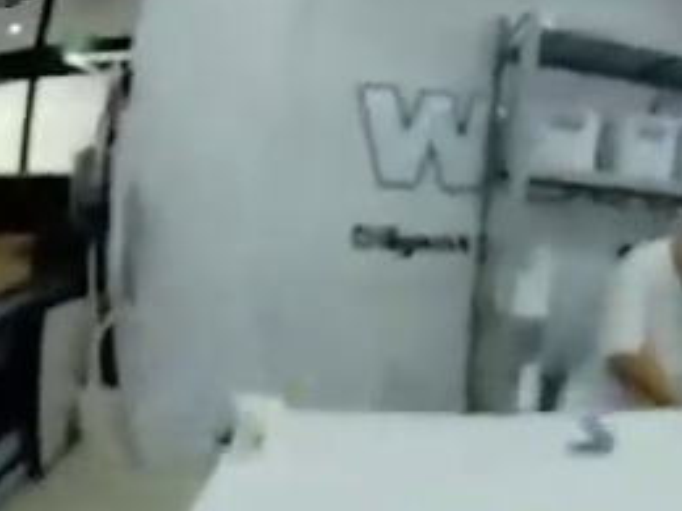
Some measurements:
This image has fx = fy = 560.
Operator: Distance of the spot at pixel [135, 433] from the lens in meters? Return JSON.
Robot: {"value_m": 2.36}
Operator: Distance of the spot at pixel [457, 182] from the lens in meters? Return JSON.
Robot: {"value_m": 2.52}
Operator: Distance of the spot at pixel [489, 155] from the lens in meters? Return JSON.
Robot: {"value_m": 2.49}
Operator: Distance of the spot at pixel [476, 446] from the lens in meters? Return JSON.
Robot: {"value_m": 0.77}
